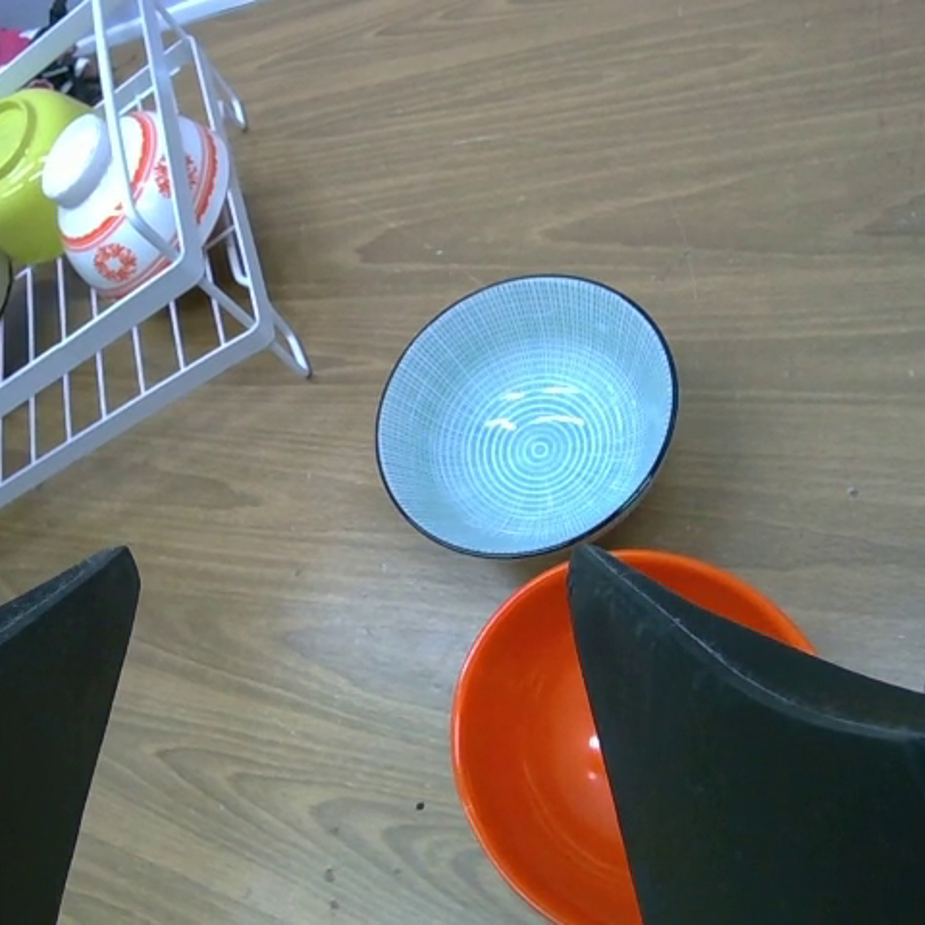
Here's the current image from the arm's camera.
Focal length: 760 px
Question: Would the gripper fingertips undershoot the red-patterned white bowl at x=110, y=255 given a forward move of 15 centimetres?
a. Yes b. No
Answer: a. Yes

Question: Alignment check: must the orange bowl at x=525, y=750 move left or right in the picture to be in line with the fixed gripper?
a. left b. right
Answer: a. left

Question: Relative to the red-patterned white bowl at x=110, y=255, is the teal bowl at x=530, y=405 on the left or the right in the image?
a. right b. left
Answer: a. right

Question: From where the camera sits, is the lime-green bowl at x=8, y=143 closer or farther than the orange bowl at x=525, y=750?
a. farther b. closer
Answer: a. farther

